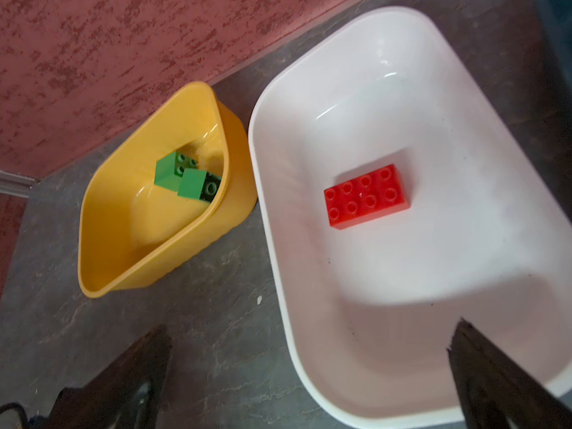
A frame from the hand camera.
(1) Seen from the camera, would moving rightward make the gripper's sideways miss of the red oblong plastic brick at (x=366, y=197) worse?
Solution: No.
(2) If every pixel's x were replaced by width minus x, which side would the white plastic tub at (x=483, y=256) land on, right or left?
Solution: Left.
